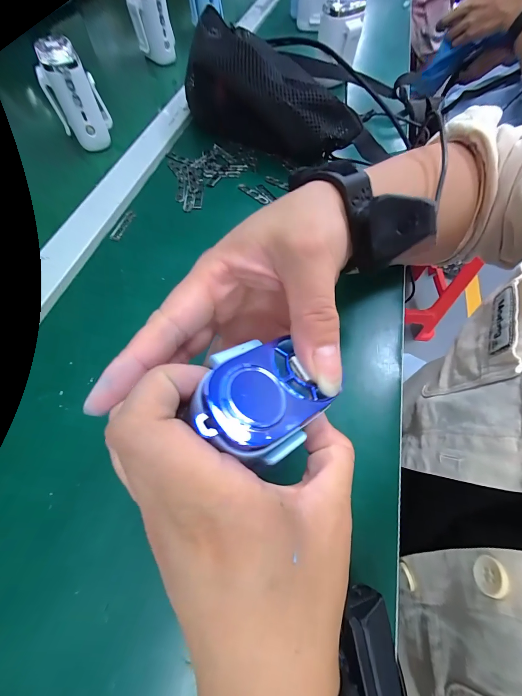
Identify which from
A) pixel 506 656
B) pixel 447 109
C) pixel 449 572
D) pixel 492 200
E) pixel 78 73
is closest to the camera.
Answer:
pixel 506 656

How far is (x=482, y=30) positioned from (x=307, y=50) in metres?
0.414

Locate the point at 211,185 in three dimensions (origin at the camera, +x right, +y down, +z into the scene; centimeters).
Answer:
(-5.7, -18.9, 31.9)

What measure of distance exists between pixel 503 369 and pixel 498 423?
0.097 feet

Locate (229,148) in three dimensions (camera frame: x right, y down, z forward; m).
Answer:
(-0.040, -0.252, 0.348)

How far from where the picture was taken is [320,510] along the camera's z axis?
4.13 inches

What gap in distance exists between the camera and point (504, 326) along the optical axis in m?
0.157

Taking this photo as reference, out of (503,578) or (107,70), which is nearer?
(503,578)

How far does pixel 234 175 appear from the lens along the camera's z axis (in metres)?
0.328

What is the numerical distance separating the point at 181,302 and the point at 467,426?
6.74 inches

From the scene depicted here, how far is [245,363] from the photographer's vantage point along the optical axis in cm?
10.9

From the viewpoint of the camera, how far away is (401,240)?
0.136 meters

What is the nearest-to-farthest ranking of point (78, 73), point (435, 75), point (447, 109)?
1. point (78, 73)
2. point (447, 109)
3. point (435, 75)

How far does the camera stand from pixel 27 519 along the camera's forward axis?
0.405 meters

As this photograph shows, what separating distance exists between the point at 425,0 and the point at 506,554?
1.809 metres

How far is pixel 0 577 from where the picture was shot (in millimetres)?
348

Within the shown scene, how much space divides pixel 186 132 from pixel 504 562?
500 mm

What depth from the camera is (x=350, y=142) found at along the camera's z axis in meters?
0.305

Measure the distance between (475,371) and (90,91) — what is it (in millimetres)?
470

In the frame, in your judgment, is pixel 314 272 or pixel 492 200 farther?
pixel 492 200

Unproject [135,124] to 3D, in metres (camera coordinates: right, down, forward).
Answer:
(-0.366, -0.650, 0.801)

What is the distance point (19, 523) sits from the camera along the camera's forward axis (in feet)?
1.300

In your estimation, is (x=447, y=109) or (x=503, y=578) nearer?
(x=503, y=578)
